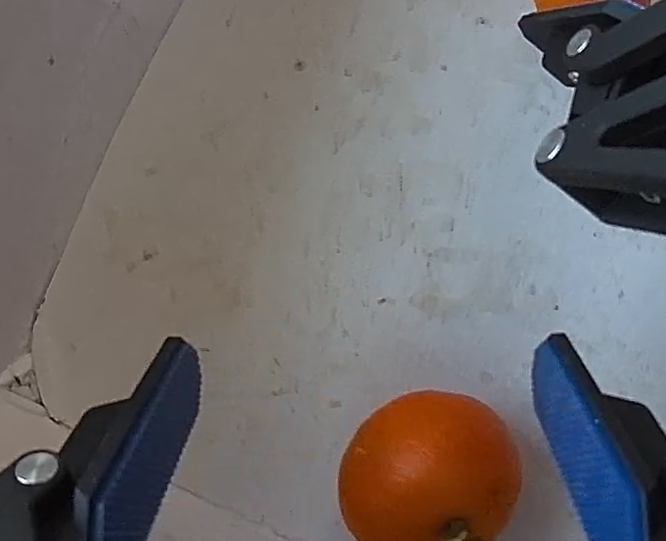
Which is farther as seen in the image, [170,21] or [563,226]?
[170,21]

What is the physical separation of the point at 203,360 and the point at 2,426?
2.53 inches

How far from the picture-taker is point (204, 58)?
0.623ft

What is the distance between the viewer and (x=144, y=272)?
180 millimetres

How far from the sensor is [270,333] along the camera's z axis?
17.2cm

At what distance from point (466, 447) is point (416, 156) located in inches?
3.45

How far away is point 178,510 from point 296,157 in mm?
109

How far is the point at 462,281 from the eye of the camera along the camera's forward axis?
0.551 feet

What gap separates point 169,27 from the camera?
7.62 inches

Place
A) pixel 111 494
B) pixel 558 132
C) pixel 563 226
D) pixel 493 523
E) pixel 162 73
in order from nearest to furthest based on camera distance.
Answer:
1. pixel 111 494
2. pixel 558 132
3. pixel 493 523
4. pixel 563 226
5. pixel 162 73

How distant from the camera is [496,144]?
0.566ft

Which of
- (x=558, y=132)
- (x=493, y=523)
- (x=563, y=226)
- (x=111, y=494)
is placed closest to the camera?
(x=111, y=494)

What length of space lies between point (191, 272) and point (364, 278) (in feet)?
0.170

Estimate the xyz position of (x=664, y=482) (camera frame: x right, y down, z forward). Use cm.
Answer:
(4.4, 3.1, 7.0)

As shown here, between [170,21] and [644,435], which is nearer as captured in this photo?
[644,435]

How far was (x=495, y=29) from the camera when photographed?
17.8 centimetres

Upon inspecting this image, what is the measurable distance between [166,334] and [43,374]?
0.047 meters

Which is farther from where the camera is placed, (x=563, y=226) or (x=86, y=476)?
(x=563, y=226)

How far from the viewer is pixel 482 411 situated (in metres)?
0.137

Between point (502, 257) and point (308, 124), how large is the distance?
71mm

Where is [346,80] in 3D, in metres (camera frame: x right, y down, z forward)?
(0.004, -0.059, 0.182)

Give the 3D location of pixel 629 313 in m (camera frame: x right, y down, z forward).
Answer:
(0.085, 0.014, 0.160)

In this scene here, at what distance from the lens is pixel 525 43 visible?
176mm
